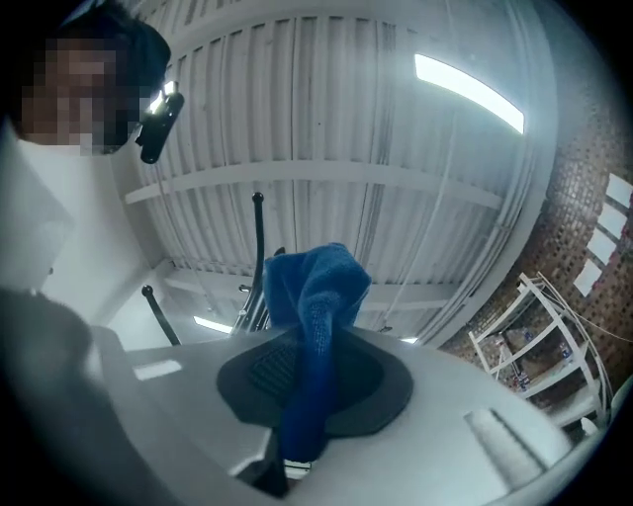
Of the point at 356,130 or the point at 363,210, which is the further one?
the point at 363,210

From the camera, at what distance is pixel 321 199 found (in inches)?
61.03

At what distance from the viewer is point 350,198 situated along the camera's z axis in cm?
151.6

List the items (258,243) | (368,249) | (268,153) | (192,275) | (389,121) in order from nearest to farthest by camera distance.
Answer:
(258,243) → (389,121) → (268,153) → (368,249) → (192,275)

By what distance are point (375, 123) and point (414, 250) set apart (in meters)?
1.57

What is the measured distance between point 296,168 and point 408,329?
3.60 meters

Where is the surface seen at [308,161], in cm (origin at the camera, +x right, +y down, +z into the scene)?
(-10.0, -72.2, 109.7)

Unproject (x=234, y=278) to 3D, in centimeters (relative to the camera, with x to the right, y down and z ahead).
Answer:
(-145.0, 46.2, 231.0)

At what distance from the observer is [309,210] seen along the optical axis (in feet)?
5.37

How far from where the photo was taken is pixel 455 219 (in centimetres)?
151.2

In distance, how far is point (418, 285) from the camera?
2.11 m

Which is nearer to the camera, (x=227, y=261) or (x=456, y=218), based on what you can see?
(x=456, y=218)

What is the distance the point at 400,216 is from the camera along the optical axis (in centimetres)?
157.1

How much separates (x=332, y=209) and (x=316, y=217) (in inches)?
8.55

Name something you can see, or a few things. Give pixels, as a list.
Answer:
- blue cloth [312,296]

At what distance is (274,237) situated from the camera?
6.158 ft

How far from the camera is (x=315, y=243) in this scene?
186.9 centimetres

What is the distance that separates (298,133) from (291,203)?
2.351 ft
